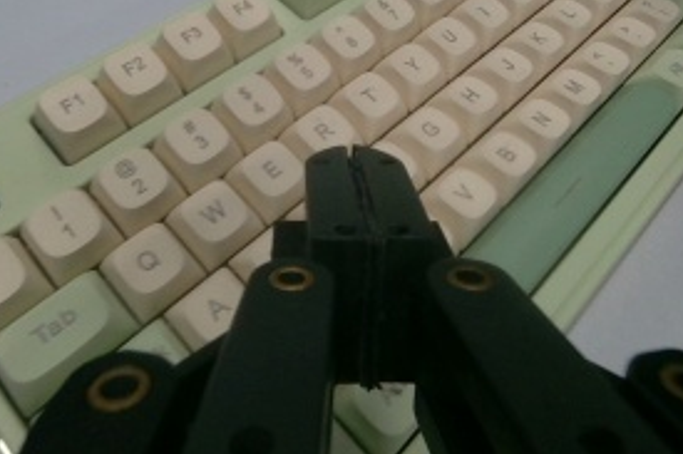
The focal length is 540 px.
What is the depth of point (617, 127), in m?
0.158
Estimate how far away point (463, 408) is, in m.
0.063
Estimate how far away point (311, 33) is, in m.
0.173
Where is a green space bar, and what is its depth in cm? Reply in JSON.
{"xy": [525, 241], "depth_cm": 13.6}
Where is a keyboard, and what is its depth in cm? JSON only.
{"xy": [525, 31], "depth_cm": 17.9}
